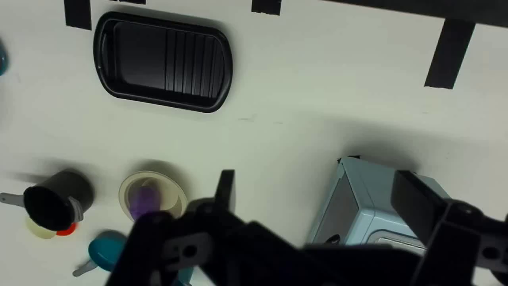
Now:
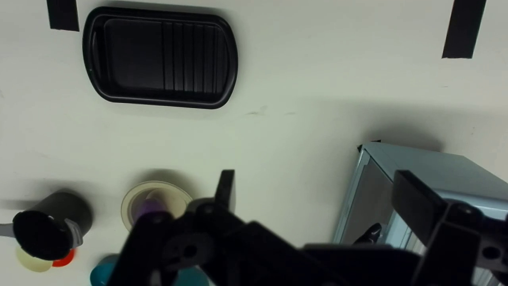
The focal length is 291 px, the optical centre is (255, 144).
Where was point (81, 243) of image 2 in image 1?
[81, 219]
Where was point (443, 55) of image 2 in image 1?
[426, 84]
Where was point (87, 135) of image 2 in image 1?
[93, 123]
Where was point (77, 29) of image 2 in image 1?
[90, 28]
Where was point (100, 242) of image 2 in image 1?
[98, 219]
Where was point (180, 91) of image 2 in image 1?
[179, 93]
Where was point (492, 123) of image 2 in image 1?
[466, 151]
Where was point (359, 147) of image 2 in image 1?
[339, 160]
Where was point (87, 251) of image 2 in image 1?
[87, 225]
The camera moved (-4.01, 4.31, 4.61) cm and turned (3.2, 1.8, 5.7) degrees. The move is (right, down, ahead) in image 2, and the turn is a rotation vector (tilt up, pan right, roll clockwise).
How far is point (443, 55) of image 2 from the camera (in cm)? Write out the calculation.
In image 1: (426, 84)
Lens distortion: small
Corrected for the turn = (426, 84) rotated by (-3.2, -1.8, -5.7) degrees = (406, 86)
Parallax in x = 406 − 443 = -37 px
Pixels from centre = 406 − 255 = 151 px
Depth = (focal length × move right − pixels from centre × move ahead) / parallax = (291 × (-4.01) − 151 × 4.61) / (-37) = (-1166.91 − 696.11) / (-37) = -1863.02 / (-37) = 50.4 cm
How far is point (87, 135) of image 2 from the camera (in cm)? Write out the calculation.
In image 1: (93, 123)
Lens distortion: small
Corrected for the turn = (93, 123) rotated by (-3.2, -1.8, -5.7) degrees = (80, 156)
Parallax in y = 156 − 135 = 21 px
Pixels from centre = 156 − 144 = 12 px
Depth = (focal length × move down − pixels from centre × move ahead) / parallax = (291 × 4.31 − 12 × 4.61) / 21 = (1254.21 − 55.32) / 21 = 1198.89 / 21 = 57.1 cm
